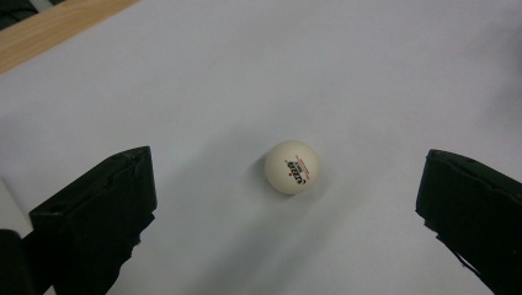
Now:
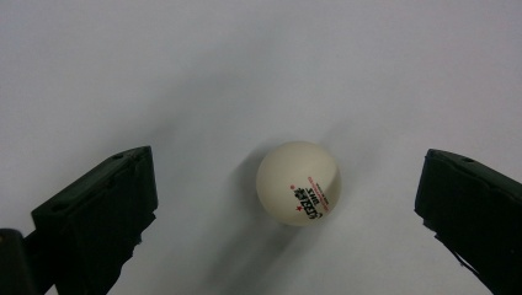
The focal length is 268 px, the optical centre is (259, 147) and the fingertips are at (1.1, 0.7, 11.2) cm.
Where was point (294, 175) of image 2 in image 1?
[287, 154]
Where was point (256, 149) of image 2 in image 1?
[266, 152]
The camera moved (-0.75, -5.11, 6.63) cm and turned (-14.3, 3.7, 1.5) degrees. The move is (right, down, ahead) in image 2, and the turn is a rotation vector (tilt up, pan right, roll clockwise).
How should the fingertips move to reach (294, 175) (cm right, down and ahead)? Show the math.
Match in image 1: (287, 154)
Lens distortion: small
Without the rotation = (287, 154) rotated by (14.3, -3.7, -1.5) degrees = (269, 86)
Disparity in y = 86 - 175 = -89 px
Pixels from centre = 86 - 147 = -61 px
Depth = (focal length * move down - pixels from centre * move ahead) / disparity = (268 * (-5.11) - (-61) * 6.63) / (-89) = (-1369.48 - (-404.43)) / (-89) = -965.05 / (-89) = 10.8 cm
Right of the camera = (x - centre x) * depth / focal length = (294 - 259) * 10.8 / 268 = 1.4 cm
Down from the camera = (y - centre y) * depth / focal length = (175 - 147) * 10.8 / 268 = 1.1 cm
Offset = (right, down, depth) - fingertips = (1.4, 1.1, 10.8) - (1.1, 0.7, 11.2) = (0.3, 0.4, -0.4) cm
Would closing now pinch that exact spot? yes
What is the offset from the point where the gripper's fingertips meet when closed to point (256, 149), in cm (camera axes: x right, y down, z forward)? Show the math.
Match in image 1: (266, 152)
Lens distortion: small
Without the rotation = (266, 152) rotated by (14.3, -3.7, -1.5) degrees = (248, 84)
Disparity in y = 84 - 149 = -65 px
Pixels from centre = 84 - 147 = -63 px
Depth = (focal length * move down - pixels from centre * move ahead) / disparity = (268 * (-5.11) - (-63) * 6.63) / (-65) = (-1369.48 - (-417.69)) / (-65) = -951.79 / (-65) = 14.6 cm
Right of the camera = (x - centre x) * depth / focal length = (256 - 259) * 14.6 / 268 = -0.2 cm
Down from the camera = (y - centre y) * depth / focal length = (149 - 147) * 14.6 / 268 = 0.1 cm
Offset = (right, down, depth) - fingertips = (-0.2, 0.1, 14.6) - (1.1, 0.7, 11.2) = (-1.3, -0.6, 3.4) cm
Would closing now pinch that exact spot? no
